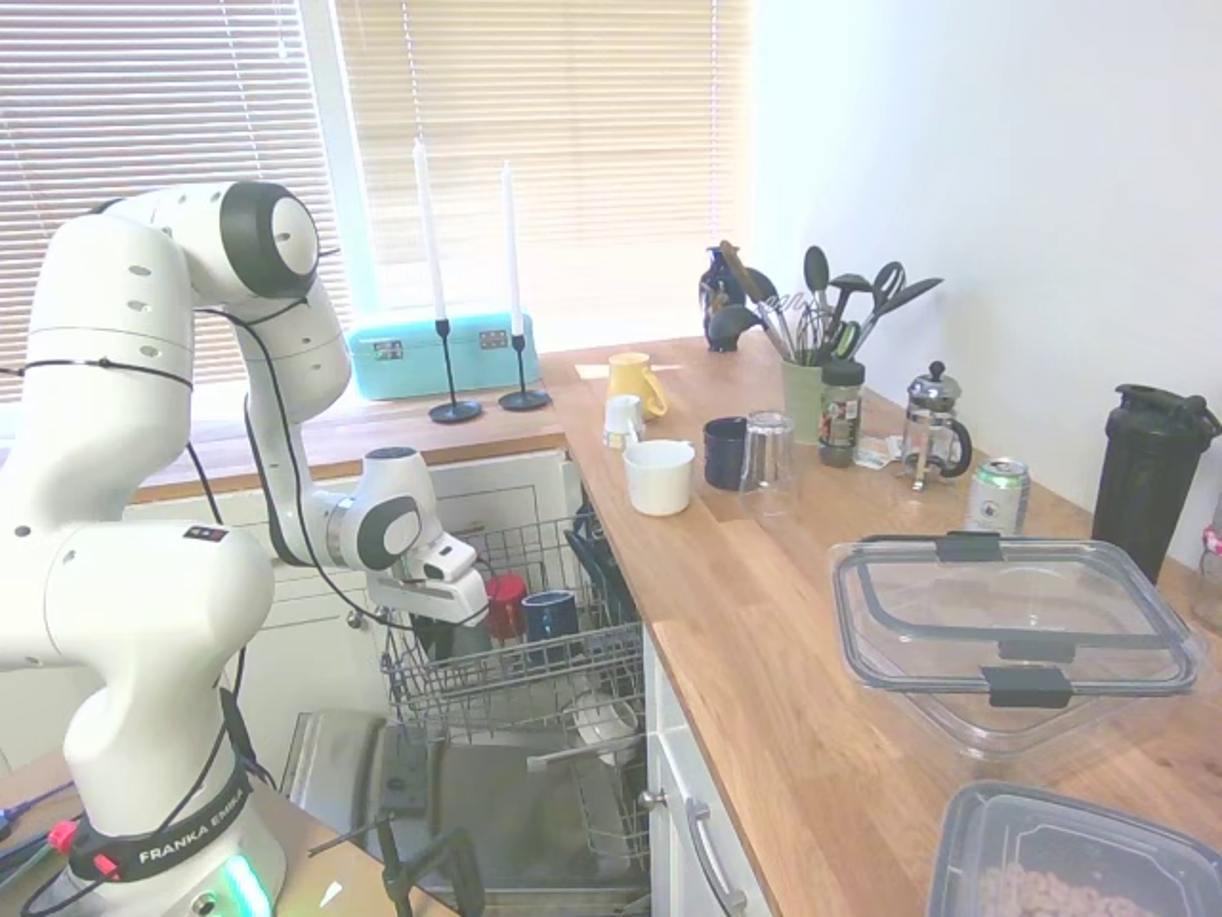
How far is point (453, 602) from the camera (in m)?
1.042
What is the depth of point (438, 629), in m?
1.094
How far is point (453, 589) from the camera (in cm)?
102.0
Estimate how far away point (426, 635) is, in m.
1.113
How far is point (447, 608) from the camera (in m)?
1.053
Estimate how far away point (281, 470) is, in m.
0.876
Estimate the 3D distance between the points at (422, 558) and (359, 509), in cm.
13.4
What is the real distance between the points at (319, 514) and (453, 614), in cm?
24.1
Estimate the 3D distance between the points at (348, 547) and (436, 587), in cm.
17.5
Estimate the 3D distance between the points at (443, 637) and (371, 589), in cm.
13.0
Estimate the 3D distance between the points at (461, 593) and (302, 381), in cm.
36.8
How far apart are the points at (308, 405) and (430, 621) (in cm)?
41.2
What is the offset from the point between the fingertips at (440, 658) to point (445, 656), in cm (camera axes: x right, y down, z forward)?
1.1, -0.5, -0.9
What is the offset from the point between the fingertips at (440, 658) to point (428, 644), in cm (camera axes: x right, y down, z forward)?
-1.3, -2.5, -1.9
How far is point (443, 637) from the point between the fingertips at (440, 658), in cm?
4.8
